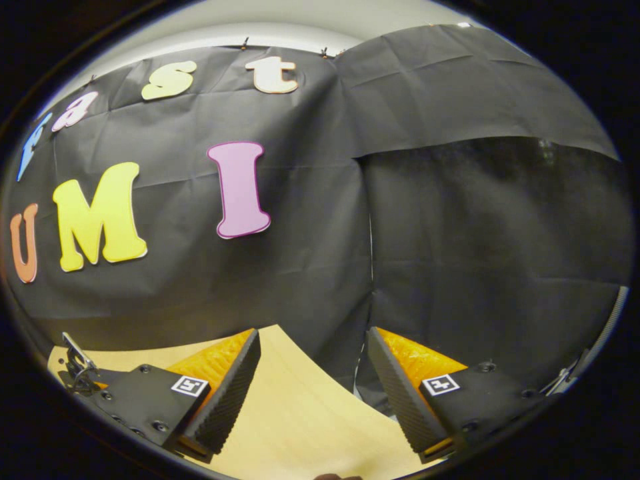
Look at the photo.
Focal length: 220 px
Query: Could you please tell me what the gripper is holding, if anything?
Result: Nothing, it's empty.
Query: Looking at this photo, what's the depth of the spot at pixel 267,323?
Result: 724mm
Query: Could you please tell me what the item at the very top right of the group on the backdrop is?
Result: It is a pale, cream-coloured cut-out letter "t".
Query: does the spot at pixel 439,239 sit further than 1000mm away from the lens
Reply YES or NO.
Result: NO
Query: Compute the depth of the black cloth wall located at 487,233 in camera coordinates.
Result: 483mm
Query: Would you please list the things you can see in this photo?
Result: There are colourful cut-out letters on a black cloth backdrop, a light wood-coloured surface, and two black and orange gripper fingers with square markers.
